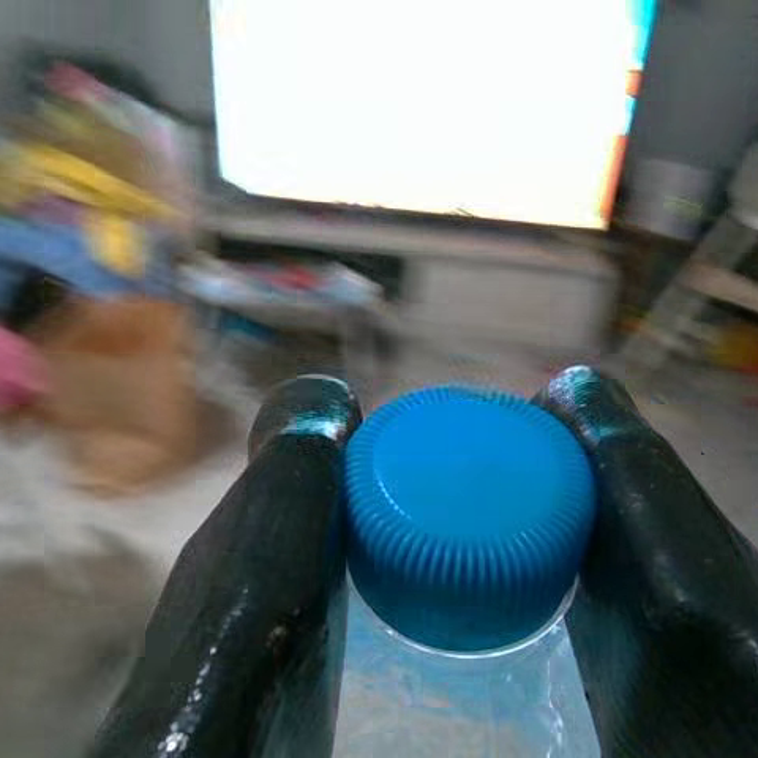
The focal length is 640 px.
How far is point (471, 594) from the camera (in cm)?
6.8
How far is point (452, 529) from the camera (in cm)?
6.6
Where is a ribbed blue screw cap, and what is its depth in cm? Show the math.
Position in the image: (468, 518)
Edges: (348, 520), (592, 520)
Size in pixels = 592 - 348 = 244 px
Physical size ≈ 2.7 cm
Depth = focal length × physical size / size in pixels = 640 × 2.7 / 244 = 7.1 cm
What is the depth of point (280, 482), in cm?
6.8
